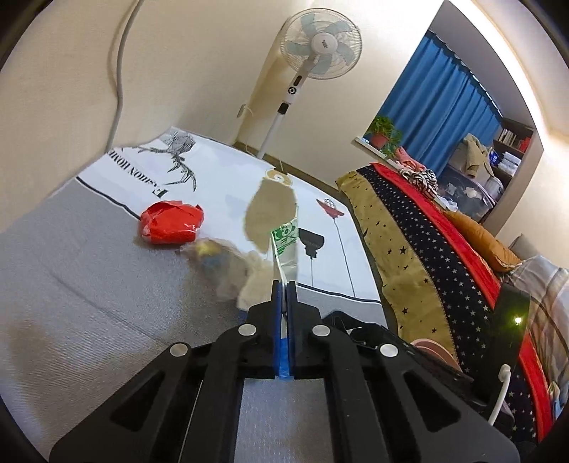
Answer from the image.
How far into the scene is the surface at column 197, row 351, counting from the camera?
approx. 7 cm
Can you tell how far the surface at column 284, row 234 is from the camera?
approx. 17 cm
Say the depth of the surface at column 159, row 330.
approx. 14 cm
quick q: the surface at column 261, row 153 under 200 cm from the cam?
yes
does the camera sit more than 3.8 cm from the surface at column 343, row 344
yes
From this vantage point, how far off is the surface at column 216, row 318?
approx. 18 cm
